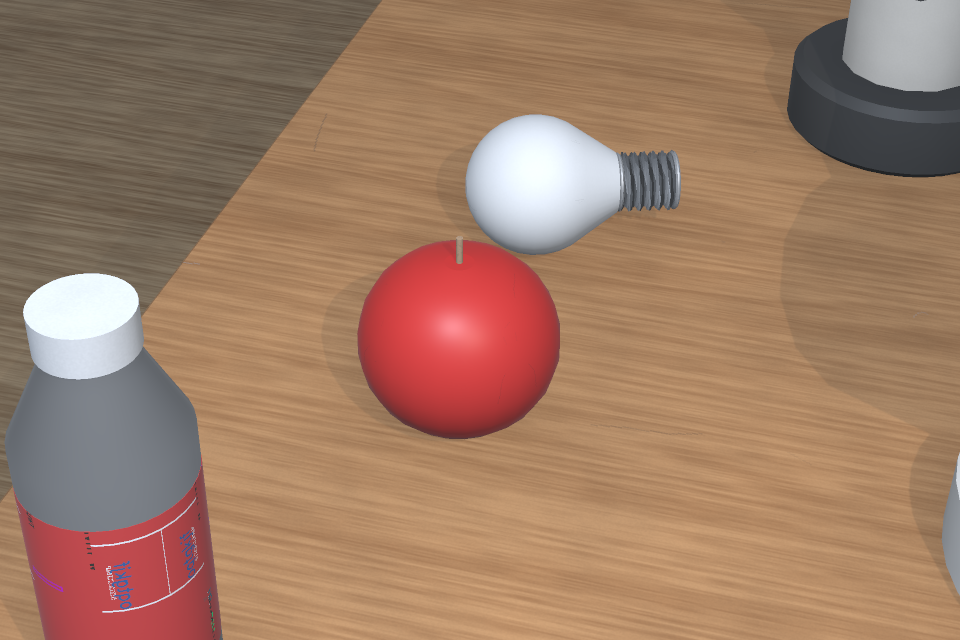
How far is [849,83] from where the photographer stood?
0.763 metres

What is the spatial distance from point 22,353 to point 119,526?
1.533 meters

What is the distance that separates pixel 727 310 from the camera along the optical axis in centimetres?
67.7

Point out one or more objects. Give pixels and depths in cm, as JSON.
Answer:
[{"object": "bottle", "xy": [109, 475], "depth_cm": 44.0}]

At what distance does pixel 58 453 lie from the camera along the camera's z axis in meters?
0.438

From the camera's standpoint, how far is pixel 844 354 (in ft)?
2.145

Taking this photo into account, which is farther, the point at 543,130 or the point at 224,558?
the point at 543,130

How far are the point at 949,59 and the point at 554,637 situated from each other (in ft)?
1.196

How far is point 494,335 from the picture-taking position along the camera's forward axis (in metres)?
0.568

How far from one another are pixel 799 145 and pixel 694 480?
25.1 centimetres

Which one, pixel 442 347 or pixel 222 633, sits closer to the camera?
pixel 222 633

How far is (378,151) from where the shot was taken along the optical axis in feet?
2.548

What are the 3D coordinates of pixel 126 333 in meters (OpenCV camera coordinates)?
(-0.093, 0.004, 0.431)

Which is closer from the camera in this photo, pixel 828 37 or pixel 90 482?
pixel 90 482

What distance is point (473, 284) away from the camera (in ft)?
1.882

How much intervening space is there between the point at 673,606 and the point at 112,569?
189mm

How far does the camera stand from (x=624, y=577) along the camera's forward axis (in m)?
0.553

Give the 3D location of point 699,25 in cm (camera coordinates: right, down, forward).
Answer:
(11.9, -15.9, 88.7)
